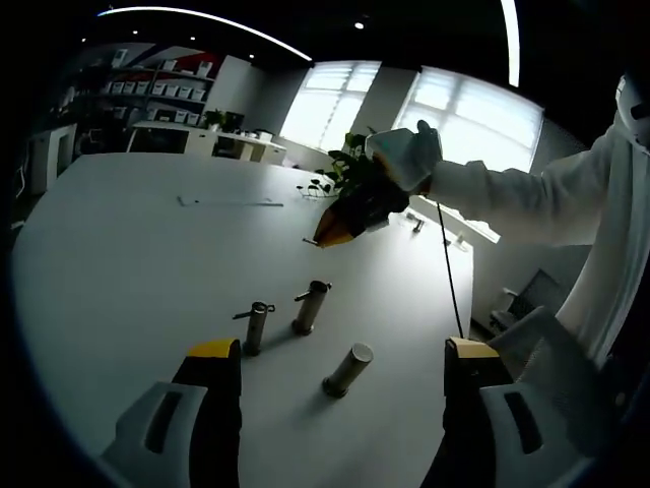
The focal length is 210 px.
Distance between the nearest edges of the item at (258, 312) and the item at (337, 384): 6.8 cm
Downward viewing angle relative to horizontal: 23°
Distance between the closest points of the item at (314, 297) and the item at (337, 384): 6.0 cm
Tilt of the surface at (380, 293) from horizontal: 0°
